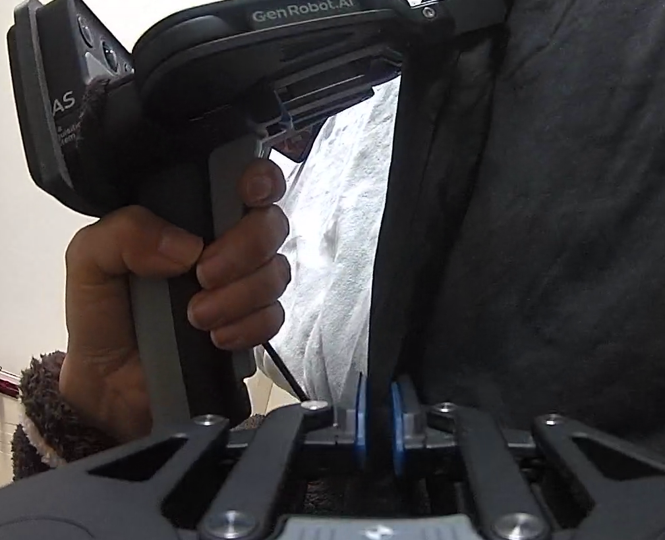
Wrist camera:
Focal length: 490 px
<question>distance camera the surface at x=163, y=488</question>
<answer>0.066 metres</answer>
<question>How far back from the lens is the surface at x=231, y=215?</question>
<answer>0.172 metres</answer>
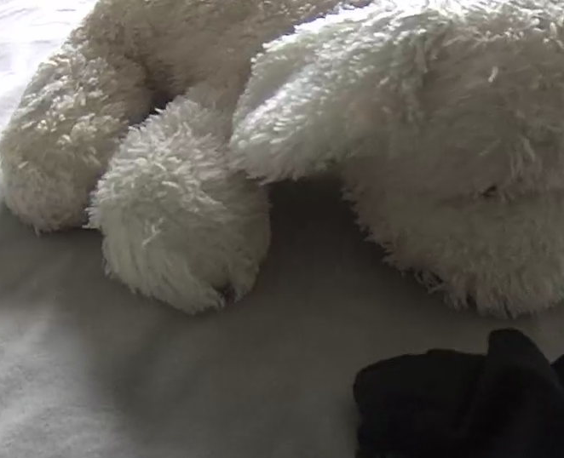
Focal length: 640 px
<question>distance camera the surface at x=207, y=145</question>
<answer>0.225 metres</answer>
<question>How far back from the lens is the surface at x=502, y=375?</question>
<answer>0.122 metres</answer>
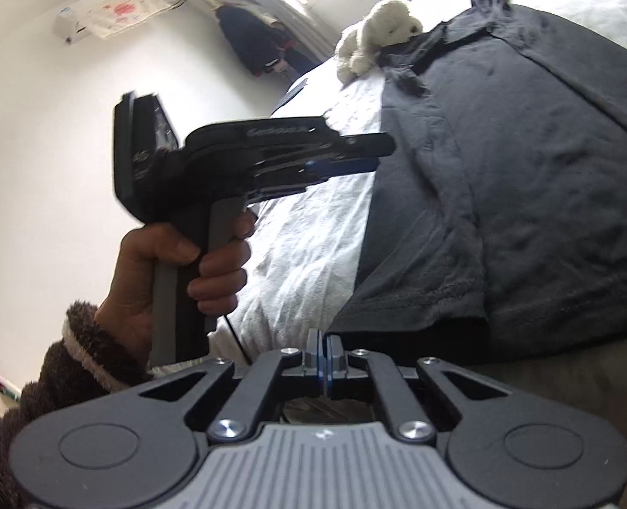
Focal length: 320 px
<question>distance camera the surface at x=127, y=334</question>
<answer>0.193 metres</answer>
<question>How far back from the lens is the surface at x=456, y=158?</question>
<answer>0.213 metres</answer>
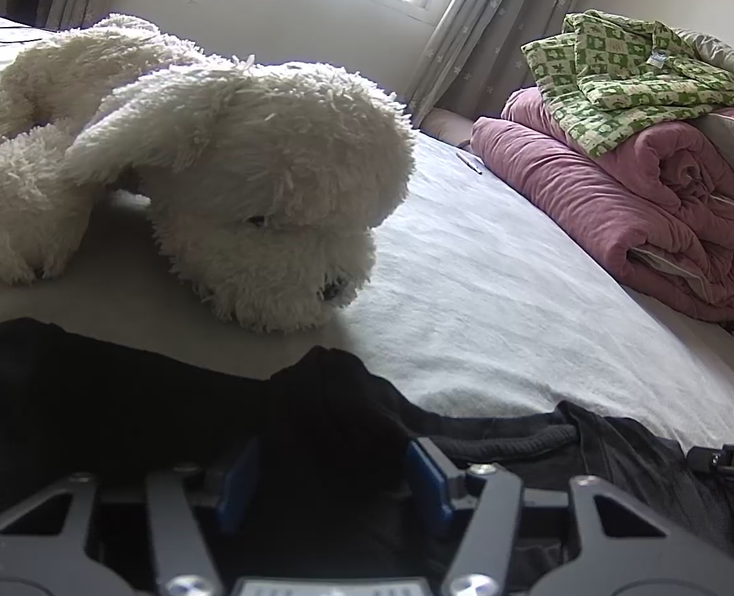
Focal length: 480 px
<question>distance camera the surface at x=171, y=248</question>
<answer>0.193 metres</answer>
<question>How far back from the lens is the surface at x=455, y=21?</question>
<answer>1.840 metres</answer>
